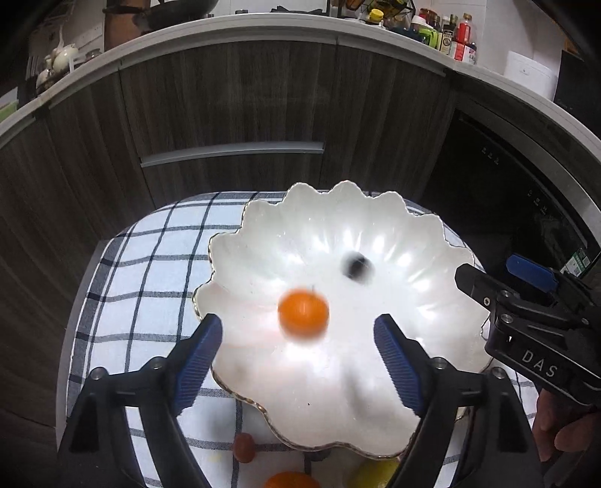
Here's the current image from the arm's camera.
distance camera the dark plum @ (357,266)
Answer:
Around 269 millimetres
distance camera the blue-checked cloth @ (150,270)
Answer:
Around 246 millimetres
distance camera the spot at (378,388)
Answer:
Around 177 millimetres
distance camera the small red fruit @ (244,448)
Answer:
Around 134 millimetres
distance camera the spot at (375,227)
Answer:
Around 279 millimetres
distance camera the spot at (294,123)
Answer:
Around 565 millimetres
